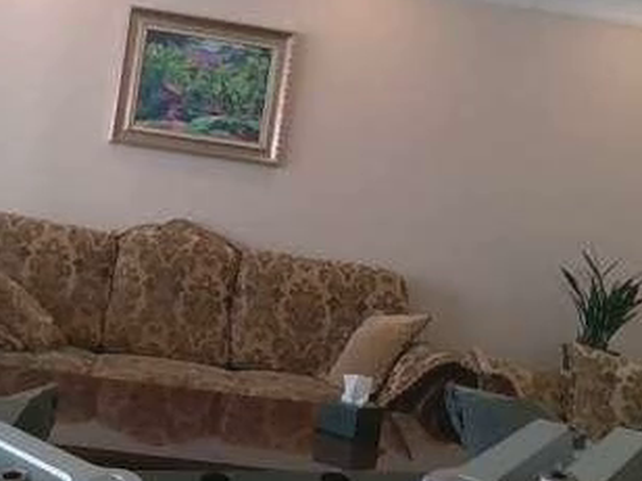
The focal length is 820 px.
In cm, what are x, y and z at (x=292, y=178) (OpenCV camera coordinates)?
(-13.9, -29.5, 382.2)

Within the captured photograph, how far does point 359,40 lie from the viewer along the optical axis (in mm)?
3882

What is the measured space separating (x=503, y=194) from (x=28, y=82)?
228.8 centimetres

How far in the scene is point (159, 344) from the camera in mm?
3357

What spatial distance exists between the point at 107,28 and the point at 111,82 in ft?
0.830

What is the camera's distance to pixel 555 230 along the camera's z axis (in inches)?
159.61

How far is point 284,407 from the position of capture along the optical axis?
7.876ft

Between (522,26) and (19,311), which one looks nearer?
(19,311)

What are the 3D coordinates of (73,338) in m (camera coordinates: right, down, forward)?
(-1.018, 0.404, 3.277)

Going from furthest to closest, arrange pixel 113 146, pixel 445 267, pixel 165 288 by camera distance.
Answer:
pixel 445 267 → pixel 113 146 → pixel 165 288

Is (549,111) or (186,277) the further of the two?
(549,111)

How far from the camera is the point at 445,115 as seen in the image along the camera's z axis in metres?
3.961

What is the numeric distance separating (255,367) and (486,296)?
121.9 cm

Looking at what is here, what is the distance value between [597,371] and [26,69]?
2.651 m

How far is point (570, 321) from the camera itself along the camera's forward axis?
405.2 cm

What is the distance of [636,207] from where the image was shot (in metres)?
4.141

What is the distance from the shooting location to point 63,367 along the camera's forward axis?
8.993 feet

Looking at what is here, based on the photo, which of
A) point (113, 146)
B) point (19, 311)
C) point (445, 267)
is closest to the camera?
point (19, 311)

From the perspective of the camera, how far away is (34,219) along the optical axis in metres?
3.365

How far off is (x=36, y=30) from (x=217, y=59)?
2.769ft

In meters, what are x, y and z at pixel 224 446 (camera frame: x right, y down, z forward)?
(-0.216, 0.453, 1.797)

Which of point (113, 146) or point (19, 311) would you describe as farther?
point (113, 146)

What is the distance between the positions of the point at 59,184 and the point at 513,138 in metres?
2.154
